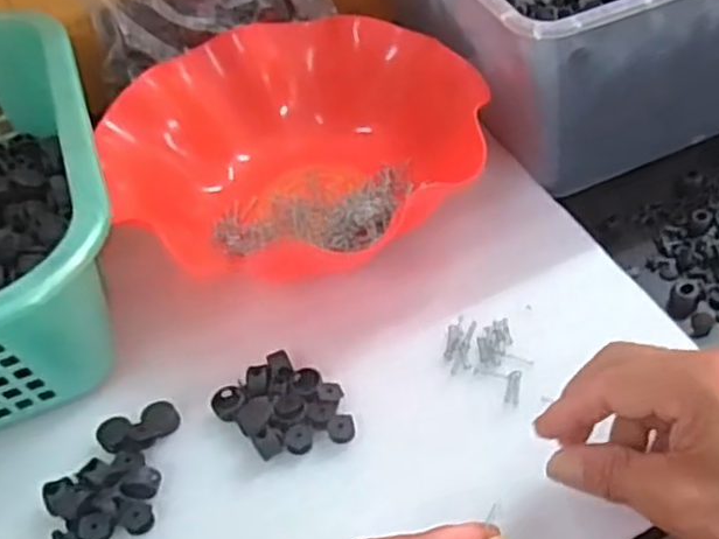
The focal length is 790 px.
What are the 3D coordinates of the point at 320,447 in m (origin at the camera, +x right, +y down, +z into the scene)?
(-0.018, 0.089, 0.404)

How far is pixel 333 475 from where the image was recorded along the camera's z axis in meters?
0.397

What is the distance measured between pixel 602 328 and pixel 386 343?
120mm

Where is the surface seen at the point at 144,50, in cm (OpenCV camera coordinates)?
(-13.4, -14.2, 56.4)

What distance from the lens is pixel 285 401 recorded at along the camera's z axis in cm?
41.7

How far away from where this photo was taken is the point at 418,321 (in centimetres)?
44.9

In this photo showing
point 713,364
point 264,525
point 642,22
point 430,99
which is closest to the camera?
point 713,364

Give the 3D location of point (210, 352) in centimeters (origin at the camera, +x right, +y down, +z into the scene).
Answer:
(-7.7, 4.6, 45.1)

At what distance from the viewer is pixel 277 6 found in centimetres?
57.1

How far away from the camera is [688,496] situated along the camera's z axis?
0.916 feet

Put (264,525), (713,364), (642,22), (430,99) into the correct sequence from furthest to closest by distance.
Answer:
1. (430,99)
2. (642,22)
3. (264,525)
4. (713,364)

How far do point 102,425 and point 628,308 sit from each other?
0.283 meters

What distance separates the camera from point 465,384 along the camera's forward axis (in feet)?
1.362

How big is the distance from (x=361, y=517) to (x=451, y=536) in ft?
0.361

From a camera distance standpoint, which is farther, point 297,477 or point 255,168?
point 255,168

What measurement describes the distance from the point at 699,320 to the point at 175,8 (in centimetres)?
38.8

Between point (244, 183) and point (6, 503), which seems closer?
point (6, 503)

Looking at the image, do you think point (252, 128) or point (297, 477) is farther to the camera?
point (252, 128)

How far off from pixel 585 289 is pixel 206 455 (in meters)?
0.222

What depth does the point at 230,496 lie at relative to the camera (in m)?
0.395

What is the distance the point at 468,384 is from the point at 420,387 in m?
0.025

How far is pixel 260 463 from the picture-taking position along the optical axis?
404 millimetres

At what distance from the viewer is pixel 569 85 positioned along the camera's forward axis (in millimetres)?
442
